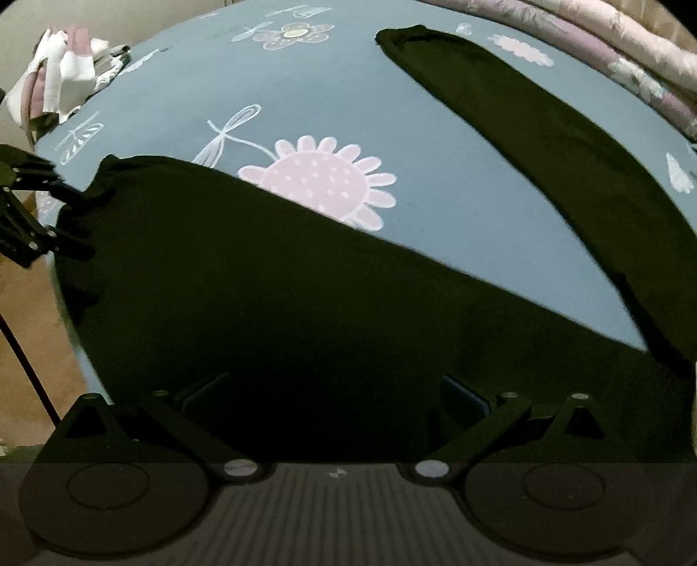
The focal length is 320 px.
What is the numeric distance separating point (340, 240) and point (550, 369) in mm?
168

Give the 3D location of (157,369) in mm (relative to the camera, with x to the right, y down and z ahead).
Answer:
(-131, 48, 189)

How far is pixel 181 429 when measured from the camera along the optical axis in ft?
0.23

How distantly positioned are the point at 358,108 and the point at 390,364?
0.932 ft

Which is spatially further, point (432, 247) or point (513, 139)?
point (513, 139)

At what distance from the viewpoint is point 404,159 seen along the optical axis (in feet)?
0.89

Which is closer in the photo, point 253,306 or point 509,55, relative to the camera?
point 253,306

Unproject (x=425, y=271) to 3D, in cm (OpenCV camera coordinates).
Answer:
(5.2, -1.9, 21.4)

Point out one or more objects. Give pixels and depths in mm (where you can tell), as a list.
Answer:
- rumpled quilt (610,39)
- pink flower (322,183): 262 mm

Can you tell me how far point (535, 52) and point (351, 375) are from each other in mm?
744

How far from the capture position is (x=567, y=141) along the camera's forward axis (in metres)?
0.28

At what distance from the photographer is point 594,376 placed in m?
0.16

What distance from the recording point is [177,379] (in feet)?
0.61

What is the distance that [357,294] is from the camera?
208 mm

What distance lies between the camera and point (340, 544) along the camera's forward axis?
1.50 inches

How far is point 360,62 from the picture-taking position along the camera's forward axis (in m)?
0.38

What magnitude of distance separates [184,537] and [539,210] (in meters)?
0.31

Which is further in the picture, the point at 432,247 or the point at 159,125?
the point at 159,125
